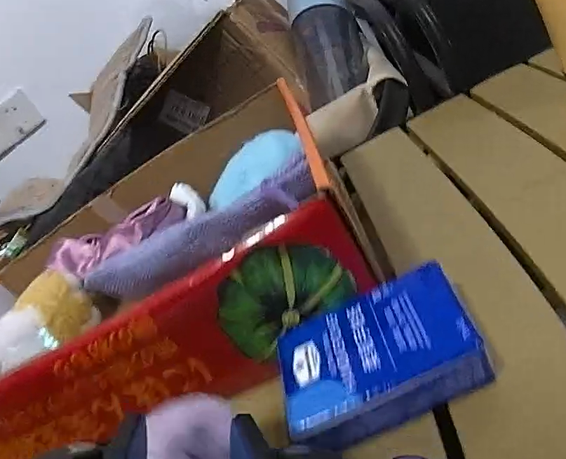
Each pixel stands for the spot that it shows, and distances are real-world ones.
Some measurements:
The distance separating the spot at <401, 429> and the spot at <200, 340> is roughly four inches.
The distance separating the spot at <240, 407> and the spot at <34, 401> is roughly four inches.
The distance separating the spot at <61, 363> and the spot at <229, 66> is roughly sixteen inches.
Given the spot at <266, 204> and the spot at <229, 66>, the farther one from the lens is the spot at <229, 66>.
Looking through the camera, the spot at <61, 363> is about eight inches away.
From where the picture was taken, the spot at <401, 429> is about seven inches away.
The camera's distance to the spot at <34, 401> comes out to nine inches.
